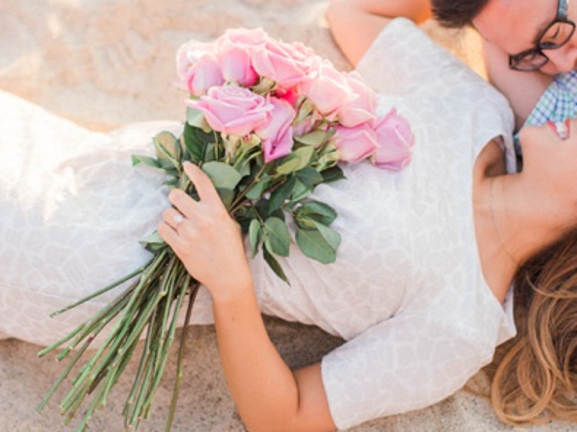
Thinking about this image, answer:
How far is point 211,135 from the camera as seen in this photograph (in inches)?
105

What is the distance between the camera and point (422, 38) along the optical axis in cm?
336

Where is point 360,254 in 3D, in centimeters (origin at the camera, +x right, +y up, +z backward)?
(21, -11, -279)

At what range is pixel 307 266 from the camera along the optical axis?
2.87 m

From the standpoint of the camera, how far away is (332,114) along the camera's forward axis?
8.42ft

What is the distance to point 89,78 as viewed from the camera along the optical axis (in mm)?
3666

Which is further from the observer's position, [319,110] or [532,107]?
[532,107]

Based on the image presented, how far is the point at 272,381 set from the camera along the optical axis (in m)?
2.78

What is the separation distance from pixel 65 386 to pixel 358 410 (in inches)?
39.5

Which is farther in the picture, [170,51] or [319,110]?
[170,51]

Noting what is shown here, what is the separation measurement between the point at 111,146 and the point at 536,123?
1.42 meters

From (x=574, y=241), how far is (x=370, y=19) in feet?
3.57

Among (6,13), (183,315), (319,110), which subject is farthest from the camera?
(6,13)

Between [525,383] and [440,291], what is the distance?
51 cm

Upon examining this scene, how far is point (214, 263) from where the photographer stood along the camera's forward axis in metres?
2.59

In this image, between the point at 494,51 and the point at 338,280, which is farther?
the point at 494,51

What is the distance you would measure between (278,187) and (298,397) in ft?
2.12

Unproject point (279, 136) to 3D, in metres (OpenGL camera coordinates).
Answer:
(-0.02, 0.21, -2.49)

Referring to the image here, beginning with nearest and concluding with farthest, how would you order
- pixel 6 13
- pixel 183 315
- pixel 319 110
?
pixel 319 110
pixel 183 315
pixel 6 13

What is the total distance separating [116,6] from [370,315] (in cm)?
161

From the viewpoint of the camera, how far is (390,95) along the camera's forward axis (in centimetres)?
329

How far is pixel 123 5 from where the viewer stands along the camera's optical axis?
367cm

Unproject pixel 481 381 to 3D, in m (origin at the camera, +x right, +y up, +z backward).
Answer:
(0.64, -0.55, -3.23)
